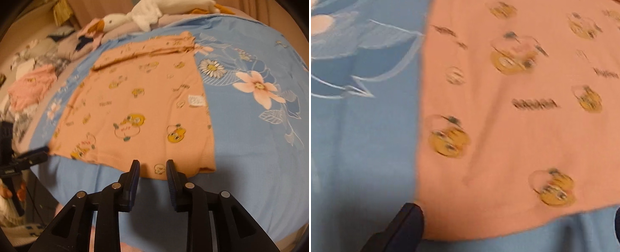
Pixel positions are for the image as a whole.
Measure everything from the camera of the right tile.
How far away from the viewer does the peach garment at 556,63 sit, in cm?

20 cm

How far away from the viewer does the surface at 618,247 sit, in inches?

5 in

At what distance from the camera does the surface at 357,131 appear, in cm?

14 cm

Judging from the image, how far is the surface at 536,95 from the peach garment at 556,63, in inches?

2 in

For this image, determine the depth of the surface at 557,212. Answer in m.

0.13 m

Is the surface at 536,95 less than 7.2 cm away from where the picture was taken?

no

